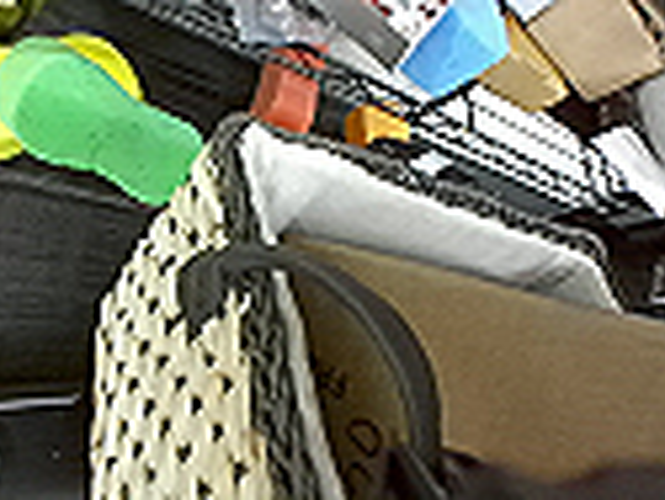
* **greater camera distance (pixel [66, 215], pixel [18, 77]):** pixel [66, 215]
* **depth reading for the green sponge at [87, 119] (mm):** 487
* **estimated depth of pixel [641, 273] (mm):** 1638
